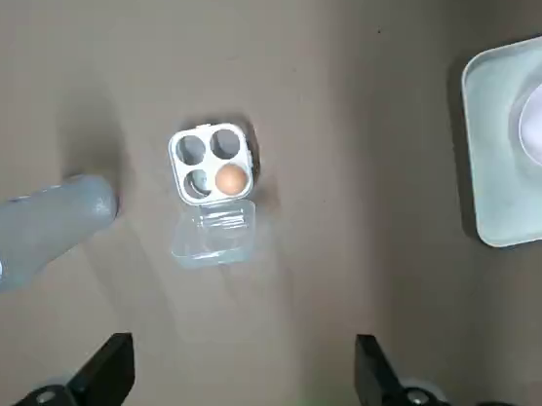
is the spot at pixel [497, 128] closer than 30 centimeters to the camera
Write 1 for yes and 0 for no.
0
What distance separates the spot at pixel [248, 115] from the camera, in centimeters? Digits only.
51.8
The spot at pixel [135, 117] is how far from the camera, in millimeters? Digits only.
525
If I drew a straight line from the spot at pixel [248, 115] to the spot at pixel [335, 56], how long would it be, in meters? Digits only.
0.136
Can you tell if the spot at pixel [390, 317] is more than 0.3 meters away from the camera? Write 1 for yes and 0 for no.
1
